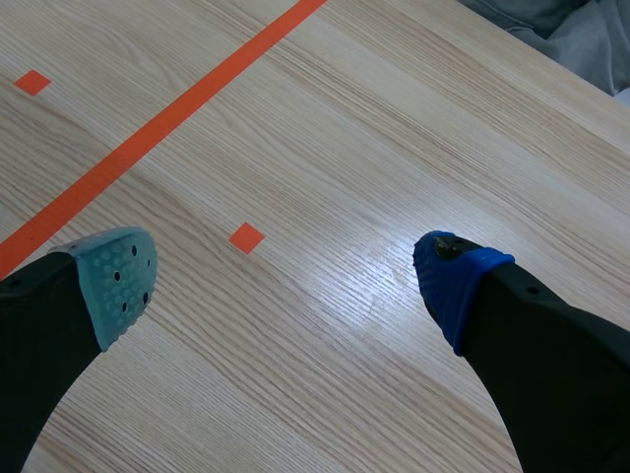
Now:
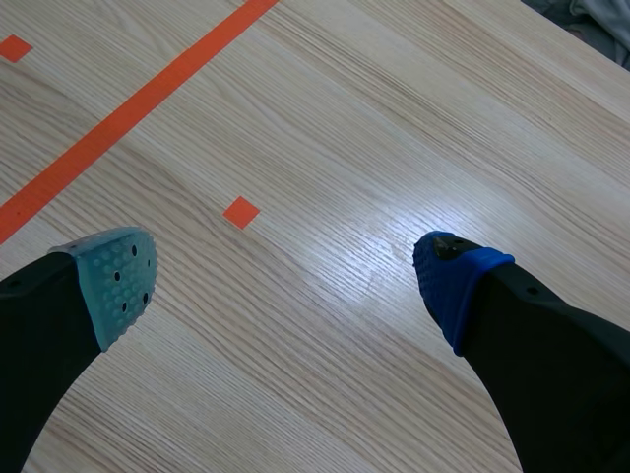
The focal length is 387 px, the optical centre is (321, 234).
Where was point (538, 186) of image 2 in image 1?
[536, 212]
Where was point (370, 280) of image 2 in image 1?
[372, 304]
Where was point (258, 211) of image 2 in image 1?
[263, 237]
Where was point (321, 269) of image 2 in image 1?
[324, 294]
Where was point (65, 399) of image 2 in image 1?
[69, 421]
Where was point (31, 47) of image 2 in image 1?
[49, 81]
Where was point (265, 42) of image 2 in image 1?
[270, 76]
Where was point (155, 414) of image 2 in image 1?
[159, 438]
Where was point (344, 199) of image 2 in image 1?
[346, 225]
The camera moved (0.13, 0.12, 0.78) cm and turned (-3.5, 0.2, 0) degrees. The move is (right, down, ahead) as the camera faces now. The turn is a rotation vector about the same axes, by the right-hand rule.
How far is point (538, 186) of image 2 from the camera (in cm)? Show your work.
Same point in image 1: (536, 212)
Lens distortion: small
Without the rotation = (536, 212) rotated by (3.5, -0.2, 0) degrees = (535, 188)
Parallax in x = 535 − 538 = -3 px, too small to triangulate
Depth ≈ 35.0 cm
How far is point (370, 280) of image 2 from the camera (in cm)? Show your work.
Same point in image 1: (372, 304)
Lens distortion: small
Without the rotation = (372, 304) rotated by (3.5, -0.2, 0) degrees = (370, 280)
Parallax in x = 370 − 370 = 0 px, too small to triangulate
Depth ≈ 28.8 cm
